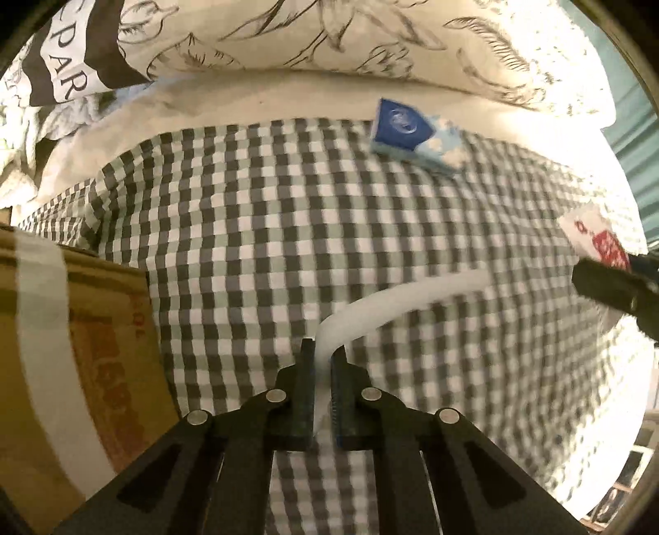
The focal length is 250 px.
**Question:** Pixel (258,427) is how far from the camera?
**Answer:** 0.064 m.

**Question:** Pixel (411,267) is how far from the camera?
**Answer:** 0.150 m.

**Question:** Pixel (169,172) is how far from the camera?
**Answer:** 0.149 m.

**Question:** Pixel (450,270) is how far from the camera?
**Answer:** 0.152 m.

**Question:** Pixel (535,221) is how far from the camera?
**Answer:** 0.165 m.

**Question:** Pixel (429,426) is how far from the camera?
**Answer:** 0.066 m.

